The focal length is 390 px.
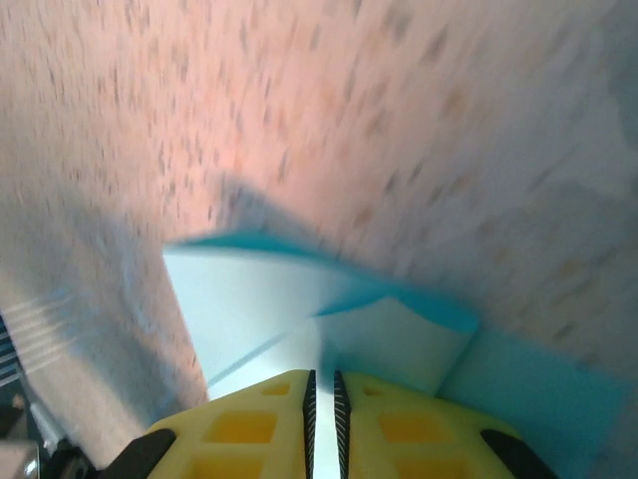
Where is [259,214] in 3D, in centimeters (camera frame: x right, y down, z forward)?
(-1.5, -0.7, 9.5)

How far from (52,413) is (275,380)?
1.893 feet

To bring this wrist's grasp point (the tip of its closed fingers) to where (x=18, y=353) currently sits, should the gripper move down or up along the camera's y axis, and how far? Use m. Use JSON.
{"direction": "down", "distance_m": 0.122}

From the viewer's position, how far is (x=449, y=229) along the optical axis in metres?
0.064

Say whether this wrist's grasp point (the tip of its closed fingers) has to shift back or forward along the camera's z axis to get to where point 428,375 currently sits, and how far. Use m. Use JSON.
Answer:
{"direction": "back", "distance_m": 0.019}

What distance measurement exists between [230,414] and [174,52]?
0.085 m

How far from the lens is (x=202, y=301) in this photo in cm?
10.3

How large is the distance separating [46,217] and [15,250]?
134mm

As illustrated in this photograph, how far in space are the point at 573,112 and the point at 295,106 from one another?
0.048 m

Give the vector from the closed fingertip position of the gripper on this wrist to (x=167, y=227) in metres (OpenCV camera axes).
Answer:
(-0.052, -0.040, 0.035)

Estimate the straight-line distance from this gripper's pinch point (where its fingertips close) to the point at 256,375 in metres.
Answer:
0.026

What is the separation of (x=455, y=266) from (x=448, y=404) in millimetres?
26

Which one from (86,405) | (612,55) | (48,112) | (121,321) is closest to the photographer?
(612,55)

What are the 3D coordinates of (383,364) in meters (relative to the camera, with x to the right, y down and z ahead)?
(0.013, 0.025, 0.080)

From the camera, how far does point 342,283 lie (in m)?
0.080

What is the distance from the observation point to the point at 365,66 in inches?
2.55

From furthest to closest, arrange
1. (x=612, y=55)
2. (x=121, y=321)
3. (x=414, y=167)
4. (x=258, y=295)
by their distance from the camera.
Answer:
(x=121, y=321), (x=258, y=295), (x=414, y=167), (x=612, y=55)

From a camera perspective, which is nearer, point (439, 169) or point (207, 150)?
point (439, 169)

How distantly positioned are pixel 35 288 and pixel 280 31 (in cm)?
33.7

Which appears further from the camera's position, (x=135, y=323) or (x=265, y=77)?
(x=135, y=323)

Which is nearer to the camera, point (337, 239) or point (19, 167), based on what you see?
point (337, 239)

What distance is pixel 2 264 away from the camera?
388 millimetres

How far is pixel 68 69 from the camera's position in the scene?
14.0 cm

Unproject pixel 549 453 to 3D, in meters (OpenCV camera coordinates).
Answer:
(0.039, 0.035, 0.065)

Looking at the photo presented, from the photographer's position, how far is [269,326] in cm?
9.7

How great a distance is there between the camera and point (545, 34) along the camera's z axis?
4.8 cm

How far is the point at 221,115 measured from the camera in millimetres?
92
